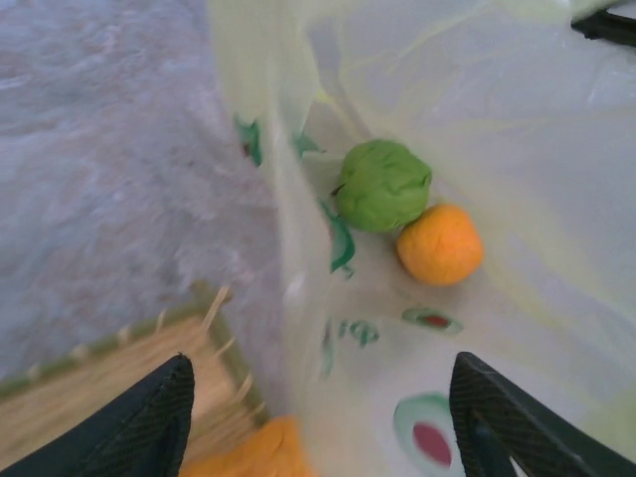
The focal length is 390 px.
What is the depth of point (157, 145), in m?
0.274
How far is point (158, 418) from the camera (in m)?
0.076
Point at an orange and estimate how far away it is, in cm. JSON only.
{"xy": [440, 247], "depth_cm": 28.9}
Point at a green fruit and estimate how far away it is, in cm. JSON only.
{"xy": [385, 181], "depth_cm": 27.8}
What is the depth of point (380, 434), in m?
0.247
